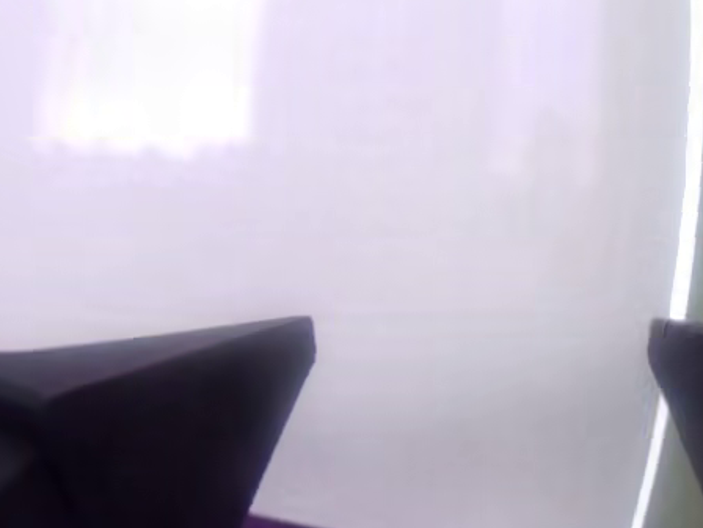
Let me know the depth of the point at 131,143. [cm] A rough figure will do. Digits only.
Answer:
47
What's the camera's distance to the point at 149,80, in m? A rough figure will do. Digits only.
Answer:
0.46
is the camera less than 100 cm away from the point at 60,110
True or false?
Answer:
True
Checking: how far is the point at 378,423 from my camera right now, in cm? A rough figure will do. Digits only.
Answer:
55
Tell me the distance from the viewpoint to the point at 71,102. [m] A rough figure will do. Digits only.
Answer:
0.46
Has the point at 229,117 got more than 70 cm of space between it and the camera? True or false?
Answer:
False
